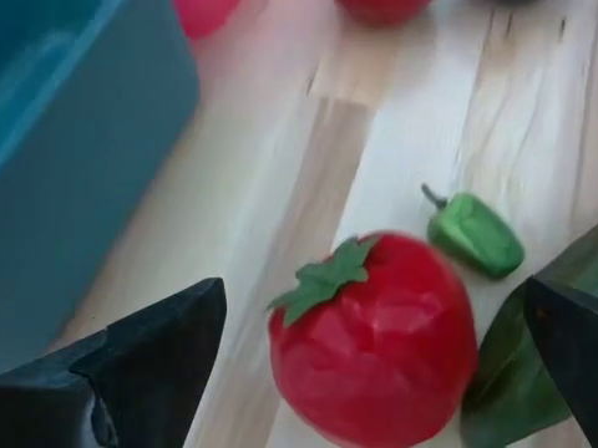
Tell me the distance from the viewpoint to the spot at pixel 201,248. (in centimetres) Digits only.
19.4

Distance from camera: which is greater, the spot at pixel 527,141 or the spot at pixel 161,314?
spot at pixel 527,141

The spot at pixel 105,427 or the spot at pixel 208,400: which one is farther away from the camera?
spot at pixel 208,400

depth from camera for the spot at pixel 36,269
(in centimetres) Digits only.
15.8

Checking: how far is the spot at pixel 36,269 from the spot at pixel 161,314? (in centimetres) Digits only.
10.0

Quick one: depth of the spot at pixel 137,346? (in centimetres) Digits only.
7.2

